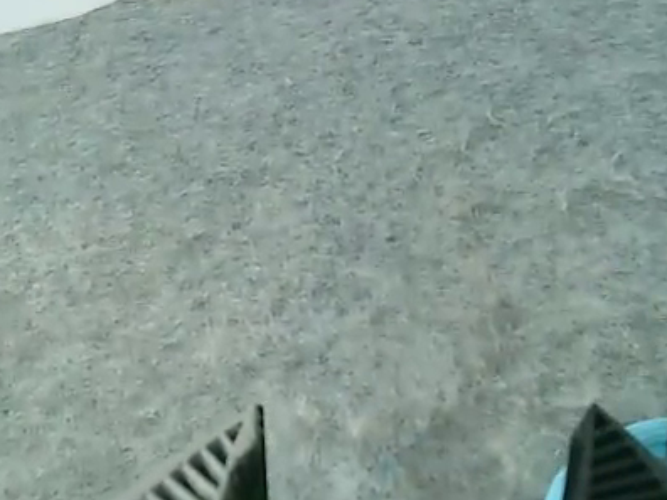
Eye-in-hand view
1. What's the z-distance of the spot at <485, 14> from the camera?
A. 0.59 m B. 0.99 m C. 0.21 m D. 0.36 m
D
2. What's the z-distance of the spot at <539, 216> from the camera?
A. 0.26 m B. 0.42 m C. 0.16 m
A
3. What's the z-distance of the spot at <617, 303> from the camera?
A. 0.14 m B. 0.23 m C. 0.36 m
B
4. What's the z-distance of the spot at <42, 285> from the camera?
A. 0.29 m B. 0.52 m
A
5. What's the z-distance of the spot at <253, 209> from the camera?
A. 0.21 m B. 0.30 m
B
6. What's the z-distance of the spot at <41, 216> from the camera?
A. 0.32 m B. 0.64 m C. 0.16 m
A
7. Estimate depth: the spot at <645, 244>.
A. 0.24 m B. 0.15 m
A
8. Q: distance between the spot at <41, 216> and the spot at <645, 244>?
A. 0.04 m B. 0.24 m C. 0.13 m D. 0.07 m
B
